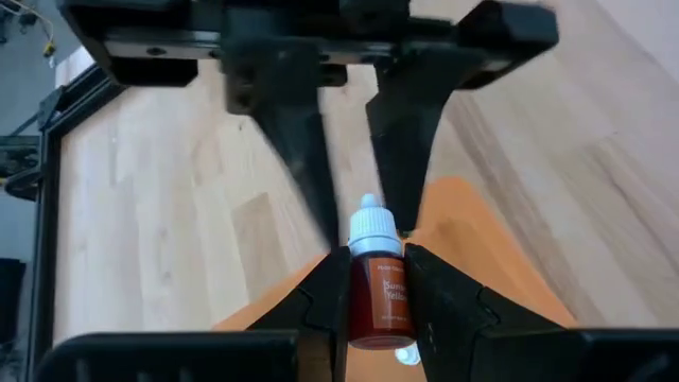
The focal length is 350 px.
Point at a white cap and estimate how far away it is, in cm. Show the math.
Location: (370, 225)
Edge pixels: (349, 225), (395, 225)
Size in the image = 395 − 349 = 46 px
Real size ≈ 1.4 cm
Distance from the camera = focal length × real size ÷ size in the image = 350 × 1.4 ÷ 46 = 10.7 cm
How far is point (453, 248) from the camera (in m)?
0.259
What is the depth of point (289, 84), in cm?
11.3
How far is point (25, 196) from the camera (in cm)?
53.3
